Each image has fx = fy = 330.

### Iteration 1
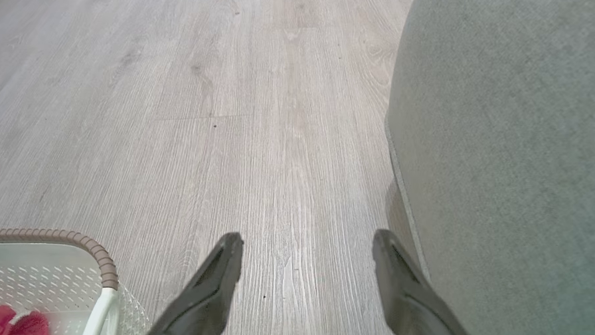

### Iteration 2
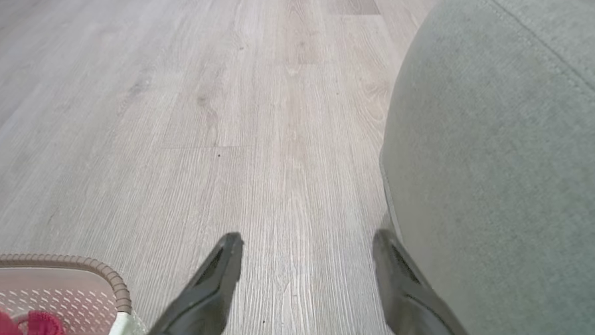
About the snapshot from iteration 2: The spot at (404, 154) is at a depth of 0.34 m.
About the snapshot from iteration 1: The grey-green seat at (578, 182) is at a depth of 0.13 m.
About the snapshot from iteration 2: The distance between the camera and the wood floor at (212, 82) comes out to 0.83 m.
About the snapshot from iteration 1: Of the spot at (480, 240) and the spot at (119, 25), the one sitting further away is the spot at (119, 25).
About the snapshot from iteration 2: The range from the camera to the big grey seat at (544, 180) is 0.16 m.
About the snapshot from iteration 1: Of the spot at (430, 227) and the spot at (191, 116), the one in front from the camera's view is the spot at (430, 227).
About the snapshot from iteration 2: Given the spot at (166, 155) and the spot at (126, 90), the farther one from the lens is the spot at (126, 90).
